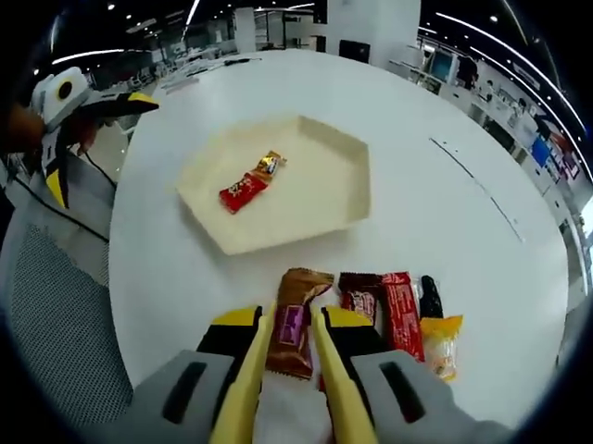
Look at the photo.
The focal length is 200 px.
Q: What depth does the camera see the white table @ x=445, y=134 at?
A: Roughly 0.334 meters.
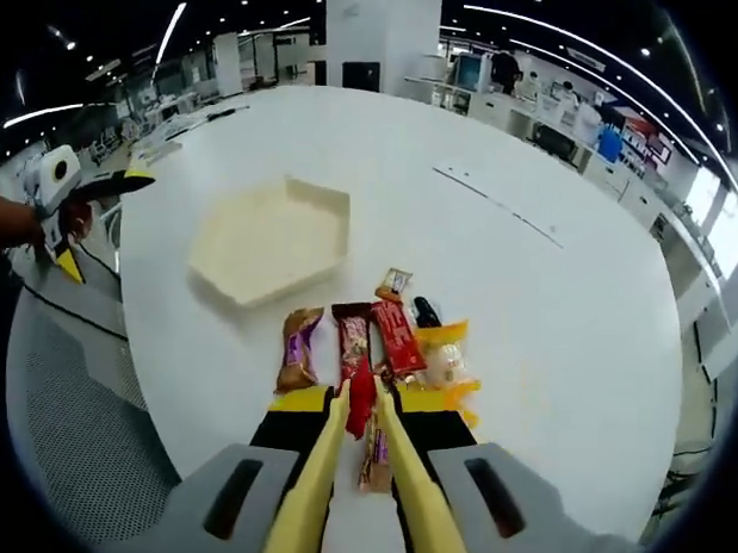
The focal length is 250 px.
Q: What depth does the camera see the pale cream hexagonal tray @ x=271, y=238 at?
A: Roughly 0.304 meters.
